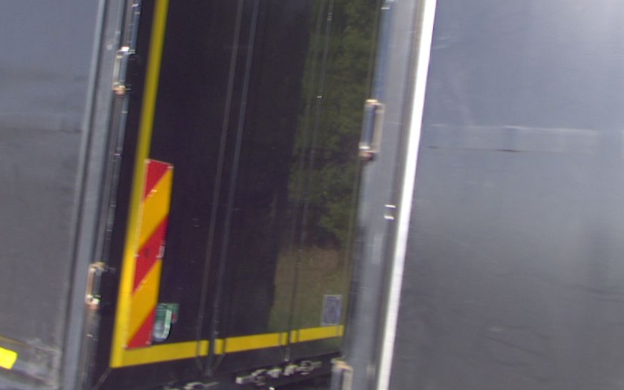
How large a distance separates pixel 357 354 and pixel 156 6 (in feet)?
7.17

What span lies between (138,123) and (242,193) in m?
0.69

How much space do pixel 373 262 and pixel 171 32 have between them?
956mm

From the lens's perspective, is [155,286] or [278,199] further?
[278,199]

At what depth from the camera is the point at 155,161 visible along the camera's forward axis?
2.13 metres

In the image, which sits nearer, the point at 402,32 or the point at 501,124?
the point at 501,124

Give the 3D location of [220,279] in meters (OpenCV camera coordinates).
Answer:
(-0.30, 0.26, 2.32)

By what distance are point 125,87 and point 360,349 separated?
208cm

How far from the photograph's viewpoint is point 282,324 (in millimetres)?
2882

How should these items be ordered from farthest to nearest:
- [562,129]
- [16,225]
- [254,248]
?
[254,248]
[16,225]
[562,129]

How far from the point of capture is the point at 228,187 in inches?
93.0

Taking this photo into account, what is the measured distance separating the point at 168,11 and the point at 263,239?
803 mm

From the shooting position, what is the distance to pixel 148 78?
6.15ft

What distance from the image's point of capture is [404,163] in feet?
5.52

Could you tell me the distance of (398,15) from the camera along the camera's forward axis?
5.46 feet

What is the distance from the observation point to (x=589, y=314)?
4.76 feet

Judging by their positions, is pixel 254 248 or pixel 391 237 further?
pixel 254 248

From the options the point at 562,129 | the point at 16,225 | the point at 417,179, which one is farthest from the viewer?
the point at 16,225

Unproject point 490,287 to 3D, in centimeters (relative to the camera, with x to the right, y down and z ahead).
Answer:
(36, 18, 154)

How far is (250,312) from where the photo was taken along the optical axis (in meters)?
2.57

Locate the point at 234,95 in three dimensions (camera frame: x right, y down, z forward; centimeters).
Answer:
(-25, -31, 237)

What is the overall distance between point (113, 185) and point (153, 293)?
406 millimetres

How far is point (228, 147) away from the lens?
8.01 feet
